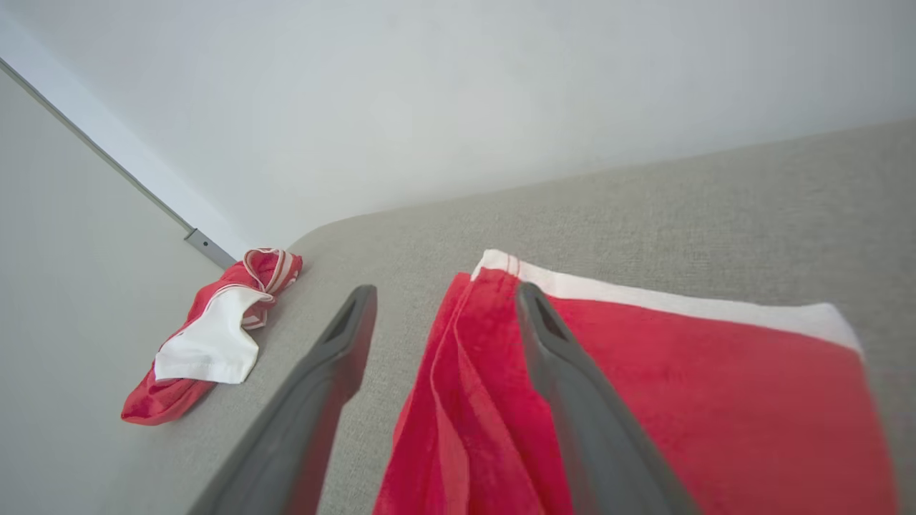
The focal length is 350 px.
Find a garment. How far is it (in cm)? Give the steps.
Position in the image: (208, 355)
Edge pixels: (163, 422), (278, 249)
Size in the image = sqrt((278 - 163)**2 + (422 - 249)**2) = 208 px
True size ~ 23.0 cm
Distance from the camera = focal length * true size / size in the image = 350 * 23.0 / 208 = 38.7 cm
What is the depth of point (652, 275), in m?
0.213
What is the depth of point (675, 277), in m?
0.203
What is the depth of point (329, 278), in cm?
45.3
